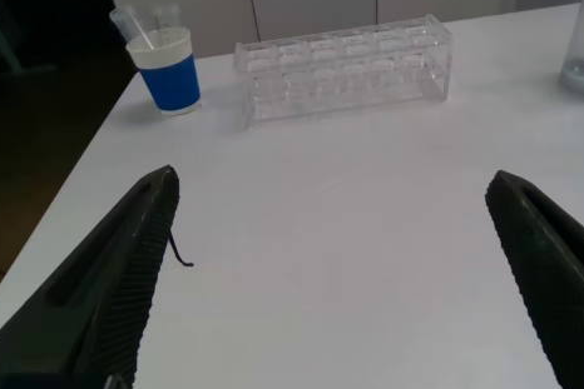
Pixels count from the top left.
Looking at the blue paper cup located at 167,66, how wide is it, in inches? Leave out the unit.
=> 2.6
